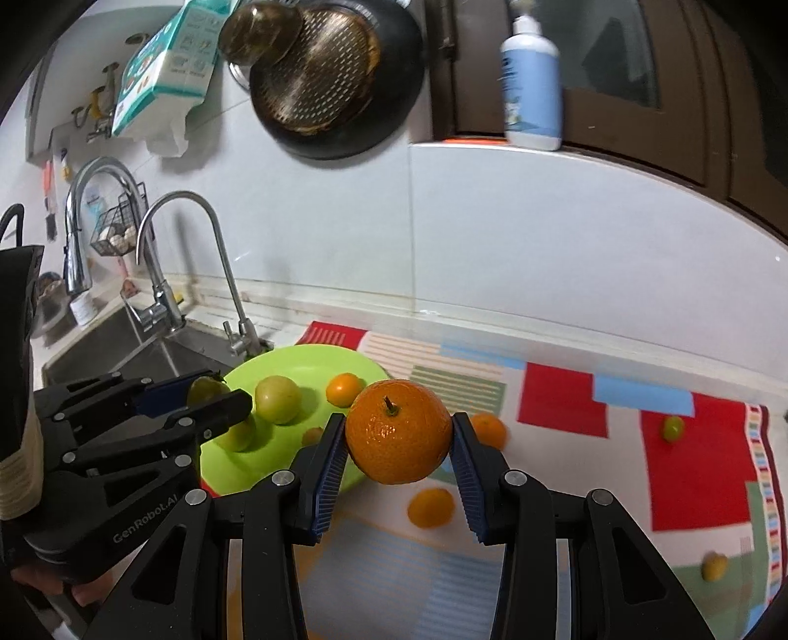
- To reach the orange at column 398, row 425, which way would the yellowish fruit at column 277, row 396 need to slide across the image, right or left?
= right
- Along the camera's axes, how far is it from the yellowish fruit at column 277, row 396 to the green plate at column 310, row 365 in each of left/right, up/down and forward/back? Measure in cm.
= 0.9 right, 2.3 up and 8.4 forward
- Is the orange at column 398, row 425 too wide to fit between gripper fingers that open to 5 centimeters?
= No
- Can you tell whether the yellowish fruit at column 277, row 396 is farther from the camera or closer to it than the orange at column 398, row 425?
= farther
